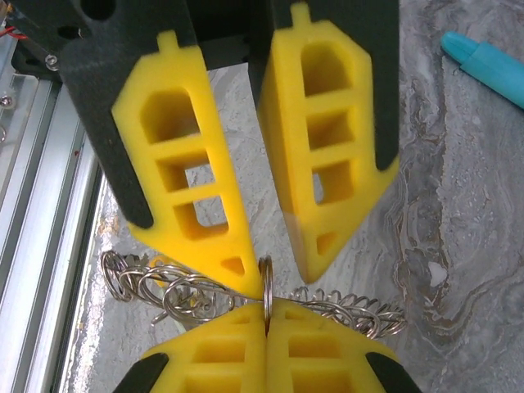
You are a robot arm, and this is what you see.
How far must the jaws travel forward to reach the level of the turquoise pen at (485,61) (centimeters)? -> 29.4 centimeters
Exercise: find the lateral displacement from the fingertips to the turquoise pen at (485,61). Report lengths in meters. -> 0.235 meters right
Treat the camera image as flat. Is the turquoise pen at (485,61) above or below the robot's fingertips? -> above
